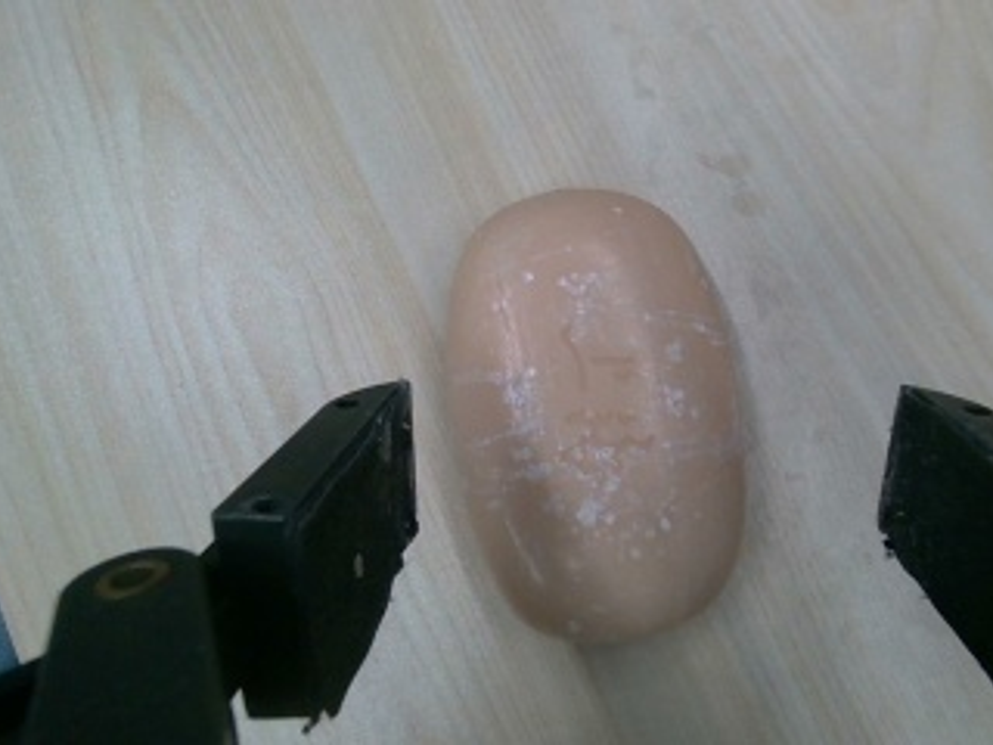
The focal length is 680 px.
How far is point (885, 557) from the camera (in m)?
0.15
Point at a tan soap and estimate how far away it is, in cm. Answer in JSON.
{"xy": [591, 349], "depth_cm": 13.0}
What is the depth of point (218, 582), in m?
0.07
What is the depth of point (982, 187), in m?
0.17
